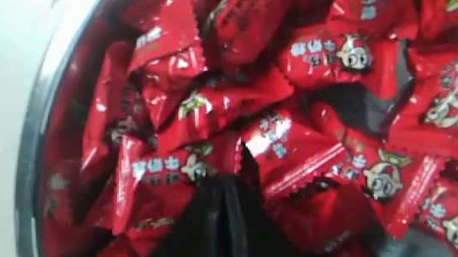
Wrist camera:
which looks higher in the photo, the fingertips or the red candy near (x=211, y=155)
The red candy near (x=211, y=155)
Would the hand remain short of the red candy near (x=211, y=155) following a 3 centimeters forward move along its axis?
No
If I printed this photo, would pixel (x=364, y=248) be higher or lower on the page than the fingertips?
Lower
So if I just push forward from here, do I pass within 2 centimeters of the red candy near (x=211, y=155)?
Yes
